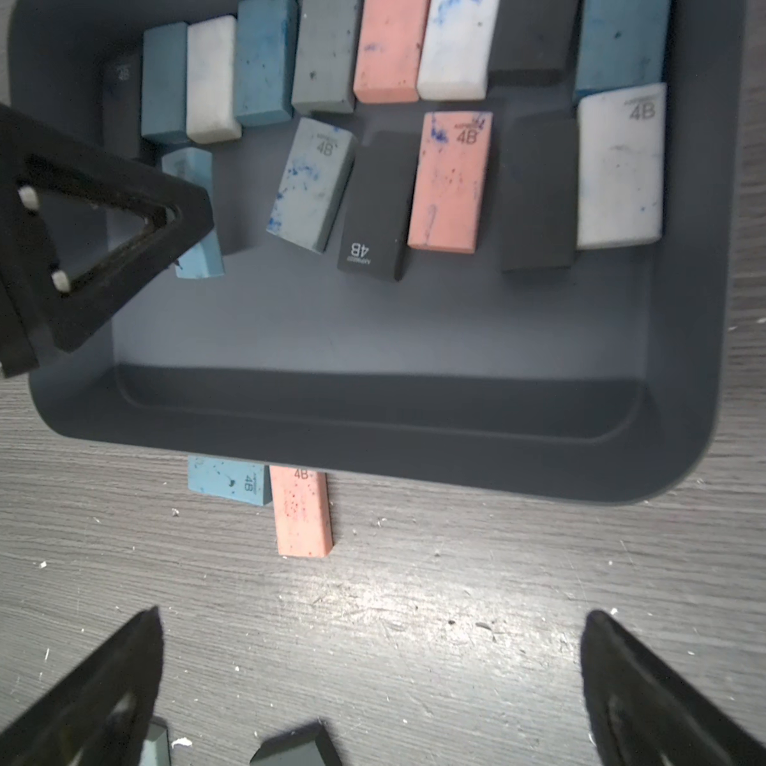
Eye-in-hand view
When laying out callouts, which side of the light blue rectangular eraser at (202, 262), left or right, is farther from the gripper?
left

For the light blue rectangular eraser at (202, 262) to stay on its side of the gripper but get farther away, must it move left or right in the camera's view?
left

